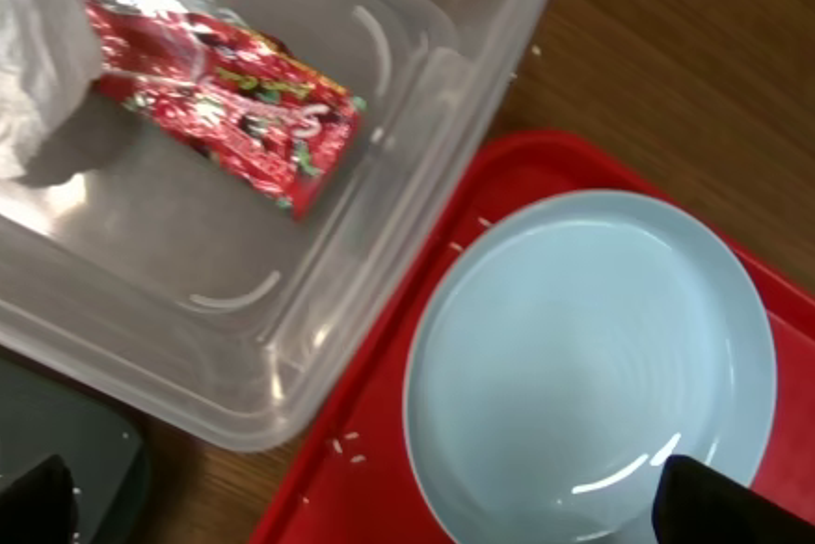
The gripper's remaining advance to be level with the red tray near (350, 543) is 125 millimetres.
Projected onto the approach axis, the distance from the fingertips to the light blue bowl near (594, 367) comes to 174 millimetres.
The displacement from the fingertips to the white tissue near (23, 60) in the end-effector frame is 122 millimetres to the left, 47 millimetres up and 152 millimetres forward.
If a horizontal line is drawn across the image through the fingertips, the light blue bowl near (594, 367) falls above it.
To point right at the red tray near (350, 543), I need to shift 8 millimetres to the left and 162 millimetres down.
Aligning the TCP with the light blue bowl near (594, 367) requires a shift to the right.
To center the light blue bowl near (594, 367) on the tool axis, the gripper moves 111 millimetres to the right and 99 millimetres down.
